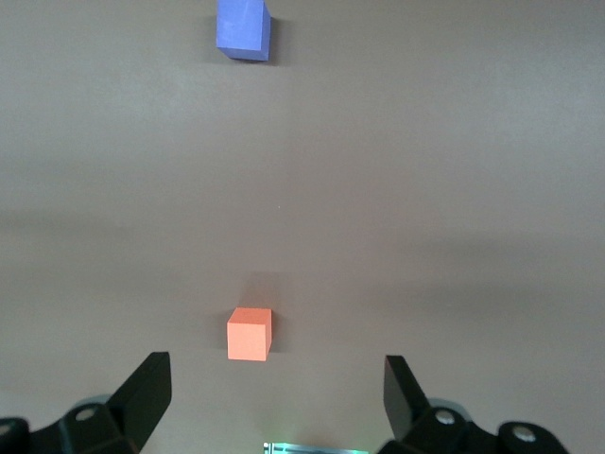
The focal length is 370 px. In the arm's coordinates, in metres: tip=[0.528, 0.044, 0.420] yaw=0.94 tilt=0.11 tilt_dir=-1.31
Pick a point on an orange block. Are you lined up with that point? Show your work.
Orange block: pixel (250, 334)
Spot straight below the gripper: (313, 213)
Error right in the picture ≈ -0.099 m
Error up in the picture ≈ -0.181 m
Picture right, in the arm's axes = (cos(yaw), sin(yaw)) = (cos(0.94), sin(0.94)) = (0.590, 0.808)
Picture up, in the arm's axes = (-sin(yaw), cos(yaw)) = (-0.808, 0.590)
Move = error right × picture right + error up × picture up = -0.099 × (0.590, 0.808) + (-0.181) × (-0.808, 0.590) = (0.088, -0.187) m
Goal = tip + move = (0.528, 0.044) + (0.088, -0.187) = (0.616, -0.143) m
Distance to move = √(0.088² + (-0.187)²) = 0.207 m
Lined up (within 0.02 m)? 0.207 ≥ 0.02, so no
